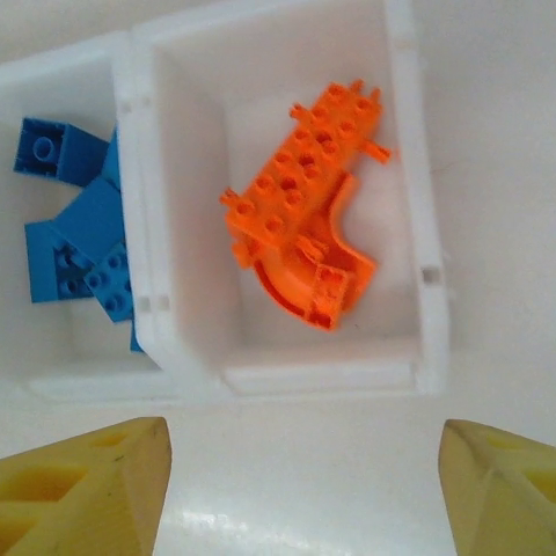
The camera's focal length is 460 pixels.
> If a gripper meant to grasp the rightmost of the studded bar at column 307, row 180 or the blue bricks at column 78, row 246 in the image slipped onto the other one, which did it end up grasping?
the blue bricks
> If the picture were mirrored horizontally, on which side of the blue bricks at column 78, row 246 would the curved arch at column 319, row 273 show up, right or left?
left
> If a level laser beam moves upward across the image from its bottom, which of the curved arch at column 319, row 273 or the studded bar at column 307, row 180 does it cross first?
the curved arch
